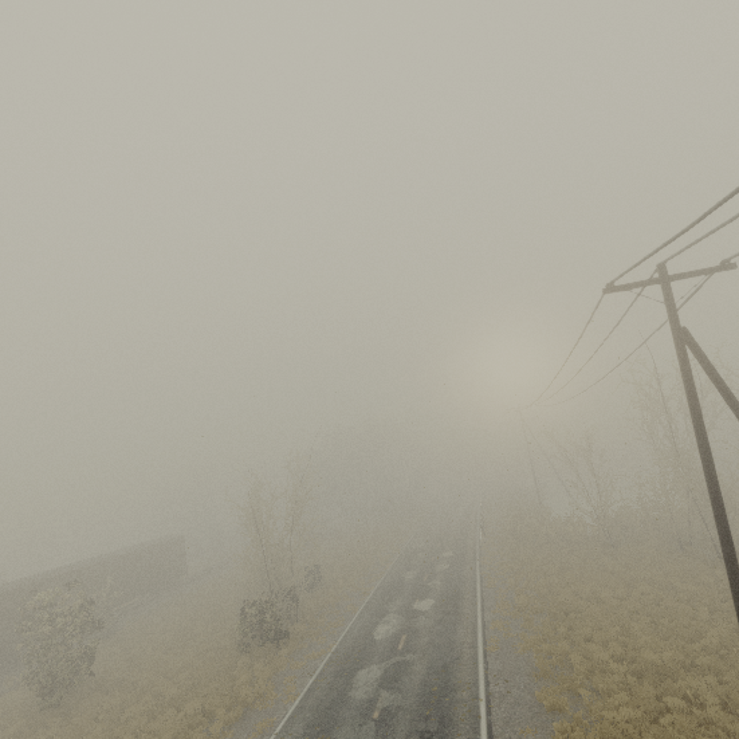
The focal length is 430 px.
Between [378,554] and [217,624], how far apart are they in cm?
1644

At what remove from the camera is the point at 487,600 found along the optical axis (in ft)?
77.6

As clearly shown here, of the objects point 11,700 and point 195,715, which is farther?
point 11,700

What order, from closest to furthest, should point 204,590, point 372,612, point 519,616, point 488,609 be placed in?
point 519,616 → point 488,609 → point 372,612 → point 204,590

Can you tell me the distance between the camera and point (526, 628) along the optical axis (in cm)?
1918

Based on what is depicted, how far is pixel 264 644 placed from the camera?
2254 centimetres

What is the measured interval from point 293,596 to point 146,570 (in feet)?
59.2

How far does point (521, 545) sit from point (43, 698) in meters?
30.0

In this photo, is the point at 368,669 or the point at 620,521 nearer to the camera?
the point at 368,669

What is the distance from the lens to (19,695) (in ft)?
74.2

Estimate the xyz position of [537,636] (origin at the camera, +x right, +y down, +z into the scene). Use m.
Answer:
(7.14, 11.46, 17.63)

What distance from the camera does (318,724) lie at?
572 inches

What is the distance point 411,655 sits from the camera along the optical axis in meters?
18.3

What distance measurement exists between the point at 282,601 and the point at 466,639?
11685 mm

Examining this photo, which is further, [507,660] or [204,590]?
[204,590]

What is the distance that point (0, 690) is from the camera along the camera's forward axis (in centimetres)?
2384

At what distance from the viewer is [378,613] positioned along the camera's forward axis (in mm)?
24308

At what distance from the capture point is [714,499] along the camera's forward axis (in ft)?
32.1

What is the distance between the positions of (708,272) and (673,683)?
41.5ft

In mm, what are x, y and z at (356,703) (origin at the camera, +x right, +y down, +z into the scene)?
(-475, 12383, 15344)

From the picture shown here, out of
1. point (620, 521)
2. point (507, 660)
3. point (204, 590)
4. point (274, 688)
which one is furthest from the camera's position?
point (204, 590)
